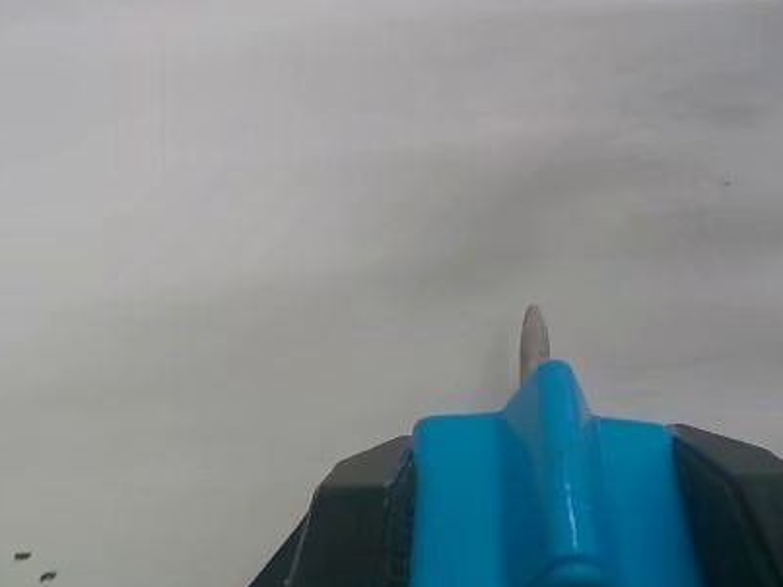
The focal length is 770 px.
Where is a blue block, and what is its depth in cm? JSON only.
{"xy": [556, 558], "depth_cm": 7.0}
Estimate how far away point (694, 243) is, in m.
0.150
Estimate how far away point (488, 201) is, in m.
0.163
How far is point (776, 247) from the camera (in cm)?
14.9
